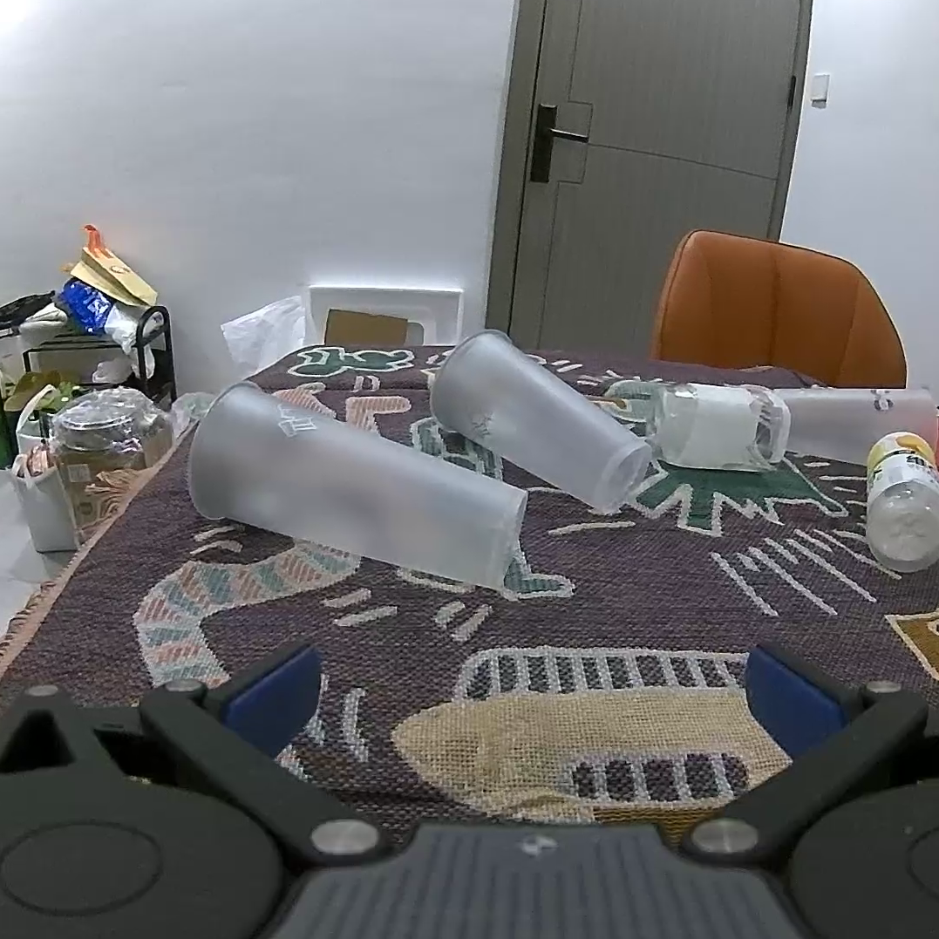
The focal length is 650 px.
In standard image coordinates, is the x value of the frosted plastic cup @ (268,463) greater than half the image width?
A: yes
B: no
B: no

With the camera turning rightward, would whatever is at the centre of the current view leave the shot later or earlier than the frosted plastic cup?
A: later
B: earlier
A: later

